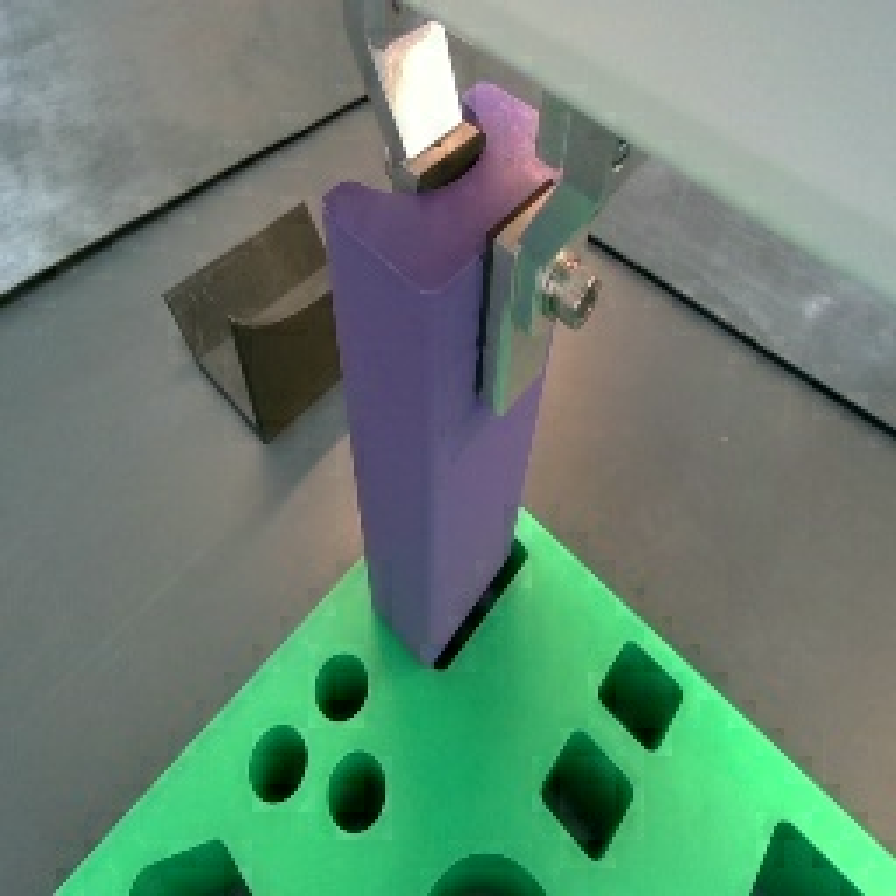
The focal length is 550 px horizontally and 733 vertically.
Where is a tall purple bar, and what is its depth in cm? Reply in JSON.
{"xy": [439, 477], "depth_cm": 15.2}
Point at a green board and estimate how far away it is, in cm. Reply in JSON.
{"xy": [568, 747], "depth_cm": 22.1}
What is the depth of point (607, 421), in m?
0.360
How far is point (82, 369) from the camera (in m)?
0.382
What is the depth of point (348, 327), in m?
0.136
